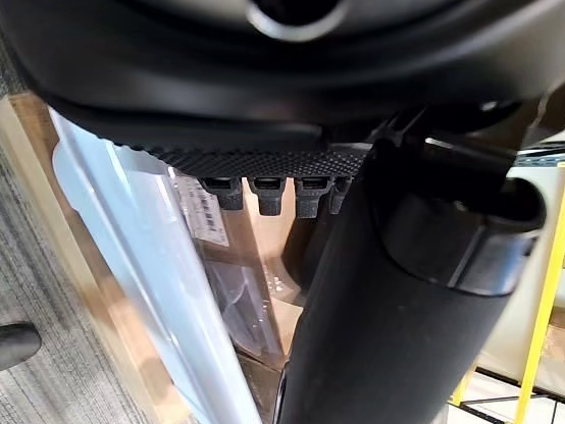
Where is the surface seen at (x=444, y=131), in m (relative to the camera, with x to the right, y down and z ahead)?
(0.026, -0.013, 0.051)

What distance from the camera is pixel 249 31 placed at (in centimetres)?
4.7

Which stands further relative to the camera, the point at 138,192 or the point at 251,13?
the point at 138,192

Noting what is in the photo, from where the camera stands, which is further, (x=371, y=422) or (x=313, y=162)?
(x=313, y=162)

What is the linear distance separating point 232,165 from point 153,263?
132 mm

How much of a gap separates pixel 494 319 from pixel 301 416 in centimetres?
5.1

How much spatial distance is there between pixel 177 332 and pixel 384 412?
17.9cm

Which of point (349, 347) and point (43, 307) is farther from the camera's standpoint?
point (43, 307)

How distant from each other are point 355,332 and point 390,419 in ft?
0.083

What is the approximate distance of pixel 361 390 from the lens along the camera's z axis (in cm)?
6.4

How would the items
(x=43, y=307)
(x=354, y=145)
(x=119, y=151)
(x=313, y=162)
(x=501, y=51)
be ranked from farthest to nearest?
(x=43, y=307), (x=119, y=151), (x=313, y=162), (x=354, y=145), (x=501, y=51)

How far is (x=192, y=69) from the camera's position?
0.053 meters

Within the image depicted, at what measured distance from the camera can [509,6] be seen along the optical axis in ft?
0.129

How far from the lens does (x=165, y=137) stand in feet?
0.221

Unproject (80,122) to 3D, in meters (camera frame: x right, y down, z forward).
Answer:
(-0.041, -0.018, 0.066)

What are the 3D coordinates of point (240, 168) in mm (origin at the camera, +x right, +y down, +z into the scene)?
(-13, -13, 94)

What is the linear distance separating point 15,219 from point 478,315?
0.634m

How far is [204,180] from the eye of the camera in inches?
4.56

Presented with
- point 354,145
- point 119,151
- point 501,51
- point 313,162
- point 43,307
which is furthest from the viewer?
point 43,307

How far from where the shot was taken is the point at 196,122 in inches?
2.42

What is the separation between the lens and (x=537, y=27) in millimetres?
41

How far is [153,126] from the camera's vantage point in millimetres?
64

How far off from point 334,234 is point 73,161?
0.574 ft
